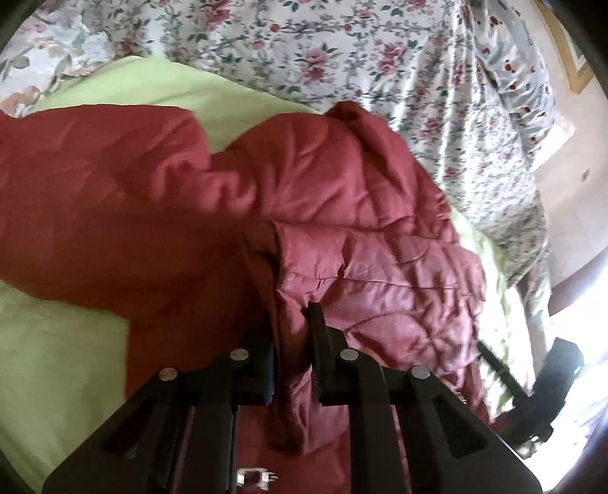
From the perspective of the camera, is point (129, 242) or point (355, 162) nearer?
point (129, 242)

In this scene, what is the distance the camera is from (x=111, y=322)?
12.0 cm

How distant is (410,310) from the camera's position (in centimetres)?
17.5

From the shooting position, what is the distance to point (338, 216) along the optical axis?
0.182 meters

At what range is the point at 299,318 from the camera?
4.03 inches

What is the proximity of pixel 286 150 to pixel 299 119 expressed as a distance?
0.158ft

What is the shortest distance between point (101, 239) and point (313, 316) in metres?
0.129

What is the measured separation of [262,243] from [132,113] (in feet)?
0.488

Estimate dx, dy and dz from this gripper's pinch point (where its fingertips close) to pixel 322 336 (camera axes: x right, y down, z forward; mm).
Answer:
(12, 1, -39)

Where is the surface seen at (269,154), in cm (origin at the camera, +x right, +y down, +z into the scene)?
(-1.9, -7.2, 17.0)

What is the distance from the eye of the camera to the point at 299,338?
97mm

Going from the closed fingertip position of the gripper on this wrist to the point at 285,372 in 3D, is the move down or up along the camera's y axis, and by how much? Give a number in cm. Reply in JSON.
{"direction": "down", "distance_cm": 1.9}

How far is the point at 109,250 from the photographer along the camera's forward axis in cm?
10.8

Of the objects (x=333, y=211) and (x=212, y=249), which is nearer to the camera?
(x=212, y=249)

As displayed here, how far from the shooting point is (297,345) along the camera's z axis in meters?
0.096

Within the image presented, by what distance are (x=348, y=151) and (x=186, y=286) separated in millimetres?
174

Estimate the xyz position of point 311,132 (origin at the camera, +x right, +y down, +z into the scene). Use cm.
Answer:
(1.5, -10.3, 18.9)

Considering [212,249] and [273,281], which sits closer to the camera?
[273,281]

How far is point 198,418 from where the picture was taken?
0.048 meters

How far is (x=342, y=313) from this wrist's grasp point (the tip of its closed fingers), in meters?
0.038

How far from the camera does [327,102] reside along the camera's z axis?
271mm

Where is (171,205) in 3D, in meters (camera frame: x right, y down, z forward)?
(-0.073, -0.026, 0.125)

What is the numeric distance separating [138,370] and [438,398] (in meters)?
0.161

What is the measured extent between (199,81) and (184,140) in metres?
0.142

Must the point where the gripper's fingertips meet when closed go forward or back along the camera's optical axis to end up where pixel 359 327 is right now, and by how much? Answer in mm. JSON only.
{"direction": "forward", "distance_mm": 24}
